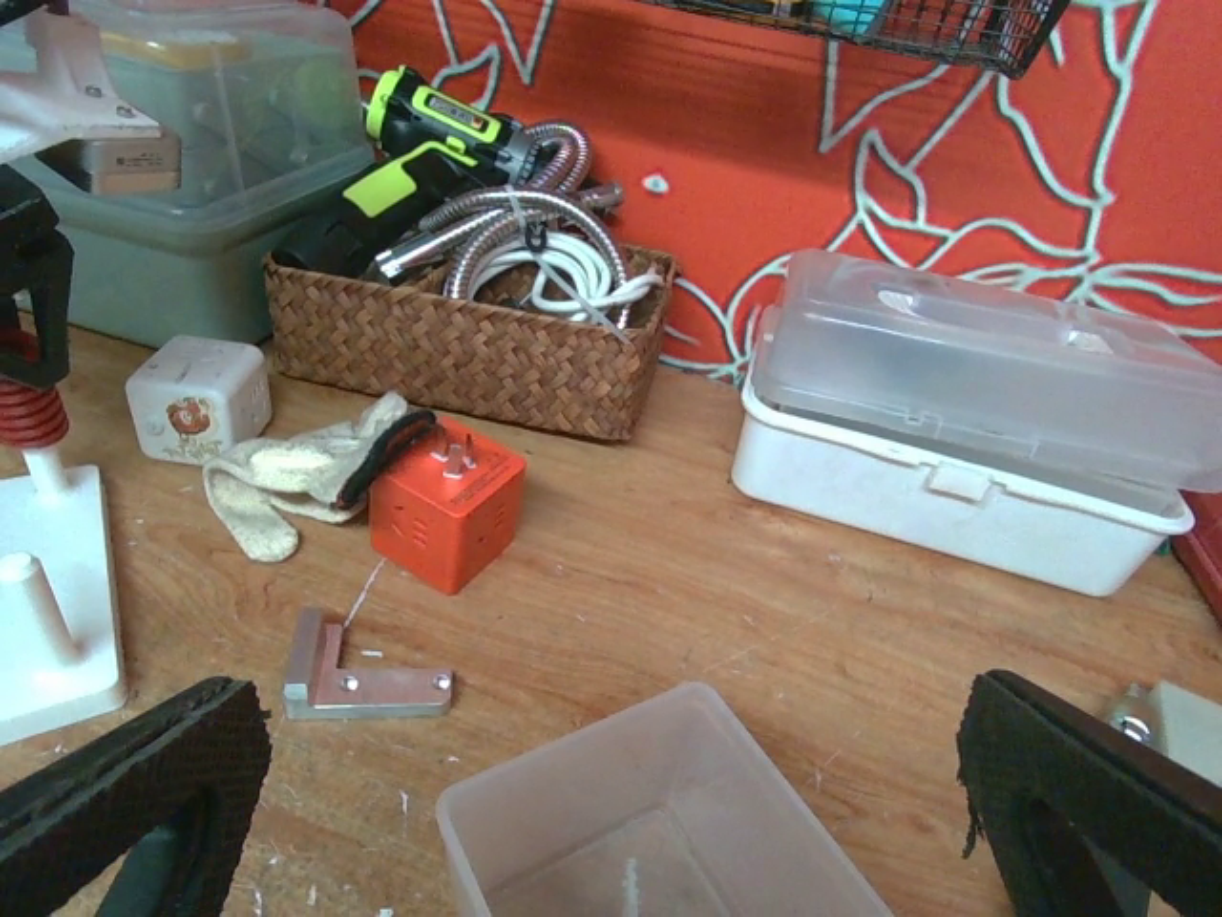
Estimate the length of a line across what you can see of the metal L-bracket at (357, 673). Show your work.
Actual span ≈ 7.2 cm
Opposite edges: (288, 660), (453, 693)
Span in the image = √((453 − 288)² + (693 − 660)²) = 168 px
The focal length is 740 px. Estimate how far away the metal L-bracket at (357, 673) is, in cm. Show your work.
Depth = focal length × actual span / span in the image = 740 × 7.2 / 168 = 31.7 cm
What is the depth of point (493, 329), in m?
0.470
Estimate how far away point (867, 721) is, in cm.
36.3
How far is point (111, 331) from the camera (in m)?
0.521
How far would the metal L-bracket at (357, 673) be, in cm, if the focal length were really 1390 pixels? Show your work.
Depth = focal length × actual span / span in the image = 1390 × 7.2 / 168 = 59.6 cm
